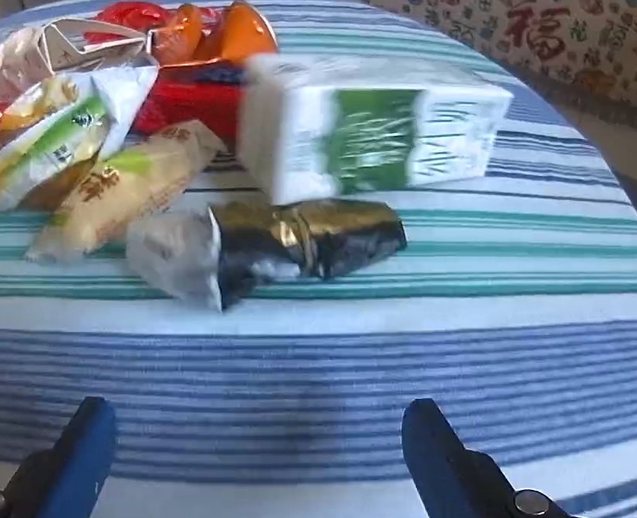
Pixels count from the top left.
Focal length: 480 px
Where along the depth axis is the crumpled gold-and-silver wrapper at (268, 248), counting from the camera? Tell me briefly.
About 151 mm.
Where along the depth axis is the green-and-white milk carton at (369, 139), counting from the camera? Tell me briefly.
About 181 mm.
Where along the depth axis is the surface at (85, 4), counting from the camera? Tell me briefly.
About 394 mm.
Where along the depth axis is the surface at (177, 200), counting from the camera? Tell me briefly.
About 200 mm.
